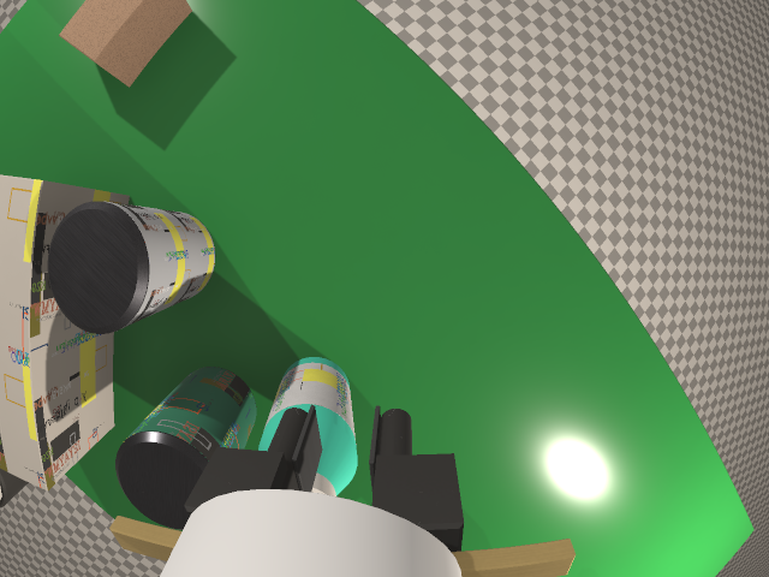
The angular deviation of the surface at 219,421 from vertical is 0°.
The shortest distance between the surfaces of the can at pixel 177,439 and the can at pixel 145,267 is 54 mm.
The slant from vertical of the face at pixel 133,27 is 0°.
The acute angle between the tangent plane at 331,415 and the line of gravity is 1°.
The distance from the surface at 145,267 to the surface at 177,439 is 88 mm.
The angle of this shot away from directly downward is 10°.
